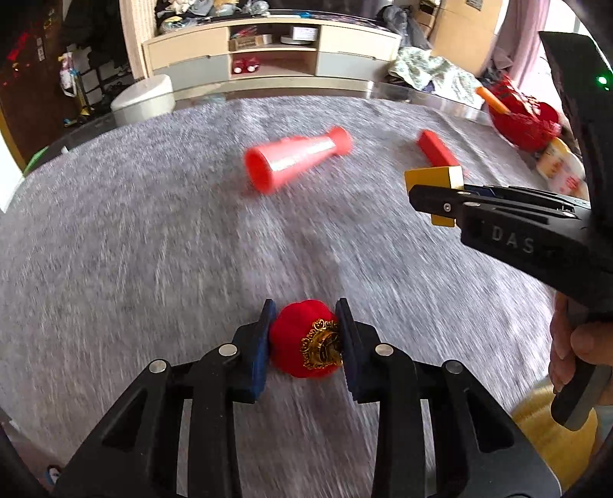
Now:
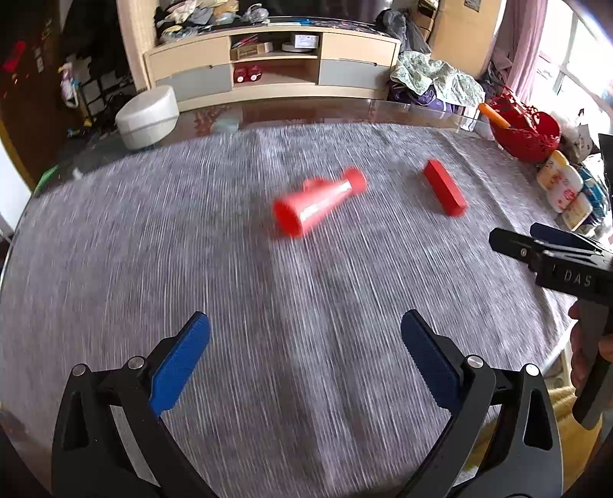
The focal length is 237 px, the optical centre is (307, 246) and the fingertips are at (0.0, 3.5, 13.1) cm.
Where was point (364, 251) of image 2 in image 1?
[347, 212]
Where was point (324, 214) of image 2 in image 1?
[301, 171]
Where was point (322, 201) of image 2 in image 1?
[299, 156]
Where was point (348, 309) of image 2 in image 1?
[324, 271]
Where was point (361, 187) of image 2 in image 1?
[347, 148]
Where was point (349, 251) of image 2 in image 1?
[330, 210]
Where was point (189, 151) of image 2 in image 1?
[171, 120]
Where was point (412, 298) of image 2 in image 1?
[403, 265]
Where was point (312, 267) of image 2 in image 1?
[284, 225]
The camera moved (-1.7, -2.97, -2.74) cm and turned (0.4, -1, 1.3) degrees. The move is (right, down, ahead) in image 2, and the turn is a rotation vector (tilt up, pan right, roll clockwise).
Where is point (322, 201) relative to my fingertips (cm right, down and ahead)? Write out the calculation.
Match in image 1: (299, 156)
Lens distortion: too large to triangulate
Estimated depth ≈ 19.0 cm
Right of the camera = (x - centre x) × depth / focal length = (322 - 307) × 19.0 / 237 = 1.2 cm
Down from the camera = (y - centre y) × depth / focal length = (201 - 246) × 19.0 / 237 = -3.6 cm
Offset = (right, down, depth) - fingertips = (1.2, -3.6, 19.0) - (0.0, 3.5, 13.1) = (1.2, -7.1, 5.9) cm
Is that point where the fingertips would close? no
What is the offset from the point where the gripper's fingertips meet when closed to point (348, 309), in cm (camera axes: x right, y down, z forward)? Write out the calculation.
Match in image 1: (324, 271)
Lens distortion: small
With the camera's turn undone = (324, 271) rotated by (-0.4, 1, -1.3) degrees = (329, 272)
Disparity in y = 272 - 309 = -37 px
Pixels from centre = 272 - 246 = 26 px
Depth = (focal length × move down - pixels from centre × move ahead) / disparity = (237 × (-2.97) - 26 × (-2.74)) / (-37) = (-703.89 - (-71.24)) / (-37) = -632.65 / (-37) = 17.1 cm
Right of the camera ≈ 3.1 cm
Down from the camera ≈ 4.7 cm
Offset = (right, down, depth) - fingertips = (3.1, 4.7, 17.1) - (0.0, 3.5, 13.1) = (3.1, 1.2, 4.0) cm
Is that point where the fingertips would close? no
